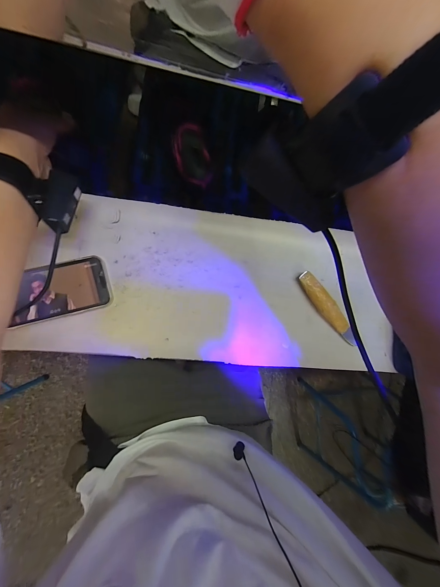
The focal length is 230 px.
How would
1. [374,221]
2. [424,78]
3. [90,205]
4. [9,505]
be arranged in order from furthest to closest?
1. [9,505]
2. [90,205]
3. [374,221]
4. [424,78]

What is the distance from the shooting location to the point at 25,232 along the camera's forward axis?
0.267 metres

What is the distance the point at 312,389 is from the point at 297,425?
7.94 inches

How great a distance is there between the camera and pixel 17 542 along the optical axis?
922 millimetres

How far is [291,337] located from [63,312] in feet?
1.249

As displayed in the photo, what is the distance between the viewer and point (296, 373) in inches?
46.71

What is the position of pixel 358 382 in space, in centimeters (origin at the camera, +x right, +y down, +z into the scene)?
(70.5, 45.1, 118.5)

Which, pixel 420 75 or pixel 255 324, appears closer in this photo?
pixel 420 75

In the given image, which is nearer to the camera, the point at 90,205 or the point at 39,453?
the point at 90,205

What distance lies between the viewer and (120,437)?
0.442 m

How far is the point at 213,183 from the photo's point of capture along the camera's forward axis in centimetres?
39.6

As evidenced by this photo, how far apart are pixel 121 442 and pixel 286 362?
341 mm

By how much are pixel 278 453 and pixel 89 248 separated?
1236 mm

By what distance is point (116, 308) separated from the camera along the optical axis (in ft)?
1.227

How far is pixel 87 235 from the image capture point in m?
0.369

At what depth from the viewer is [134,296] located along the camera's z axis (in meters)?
0.380

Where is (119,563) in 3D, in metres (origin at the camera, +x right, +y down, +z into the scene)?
(-0.078, 0.209, 0.181)

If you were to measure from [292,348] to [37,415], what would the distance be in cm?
110.6

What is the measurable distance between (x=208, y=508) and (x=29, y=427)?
41.50 inches

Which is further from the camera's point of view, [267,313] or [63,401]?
[63,401]

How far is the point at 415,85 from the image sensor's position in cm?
8.4

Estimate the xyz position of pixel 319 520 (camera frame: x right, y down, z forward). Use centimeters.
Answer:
(9.8, 22.6, 23.1)

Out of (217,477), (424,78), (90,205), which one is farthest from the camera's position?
(90,205)
